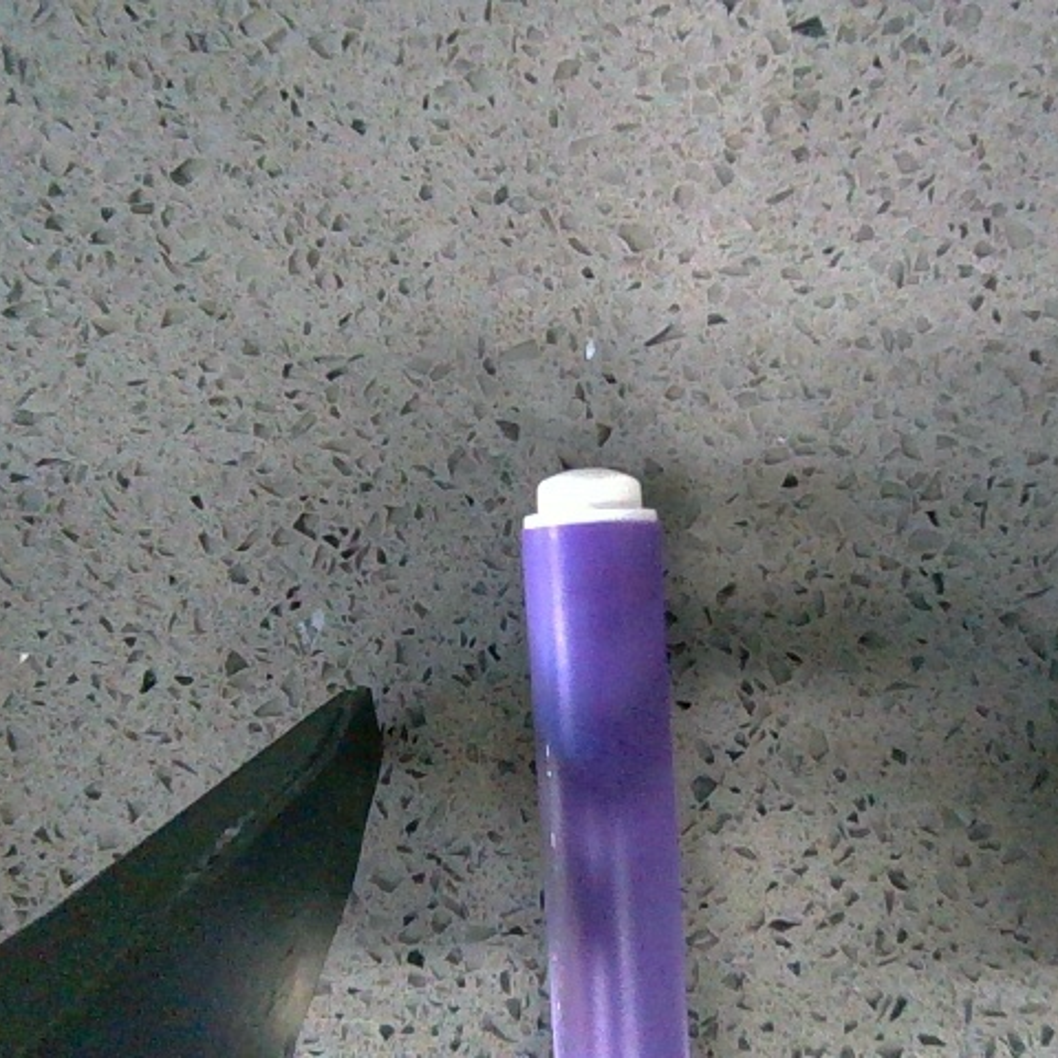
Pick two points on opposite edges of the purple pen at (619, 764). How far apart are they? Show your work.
Actual size ≈ 1.4 cm
Opposite edges: (539, 769), (672, 761)
Apparent size = √((672 − 539)² + (769 − 761)²) = 133 px
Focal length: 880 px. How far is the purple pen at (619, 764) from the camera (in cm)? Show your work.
Distance = focal length × actual size / apparent size = 880 × 1.4 / 133 = 9.3 cm
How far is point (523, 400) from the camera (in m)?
0.105
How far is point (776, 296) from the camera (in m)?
0.105
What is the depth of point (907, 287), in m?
0.105
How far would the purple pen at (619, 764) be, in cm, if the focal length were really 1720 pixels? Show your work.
Distance = focal length × actual size / apparent size = 1720 × 1.4 / 133 = 18.1 cm
